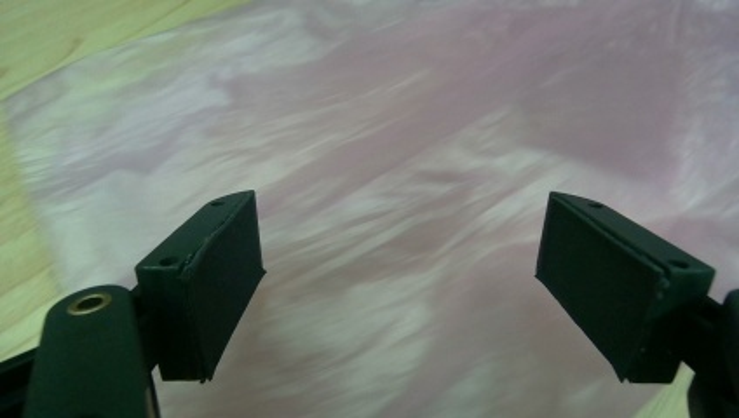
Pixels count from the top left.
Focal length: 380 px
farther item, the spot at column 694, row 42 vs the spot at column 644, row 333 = The spot at column 694, row 42
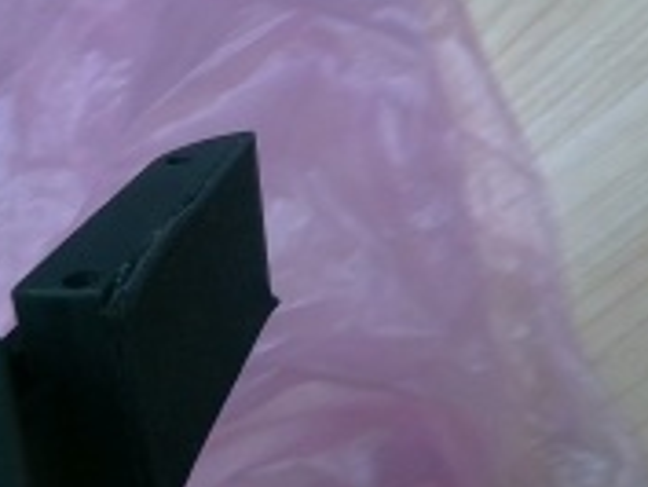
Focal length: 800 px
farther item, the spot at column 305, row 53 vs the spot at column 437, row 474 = The spot at column 305, row 53
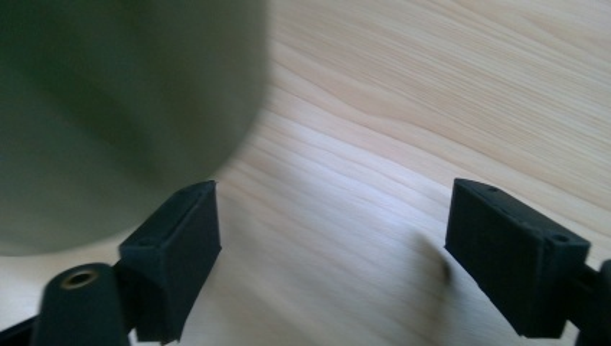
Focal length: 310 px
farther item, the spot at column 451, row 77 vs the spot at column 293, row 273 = The spot at column 451, row 77
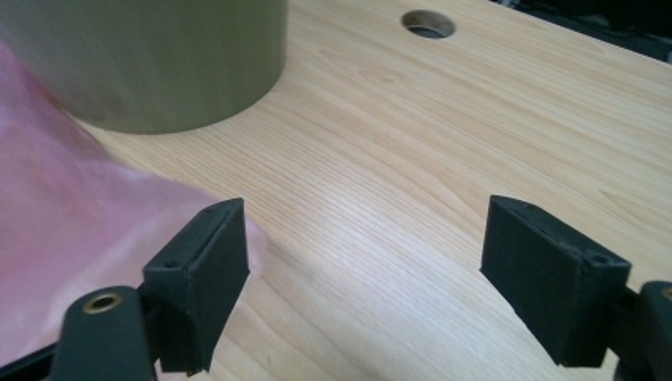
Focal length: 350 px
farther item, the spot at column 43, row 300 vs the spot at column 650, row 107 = The spot at column 650, row 107
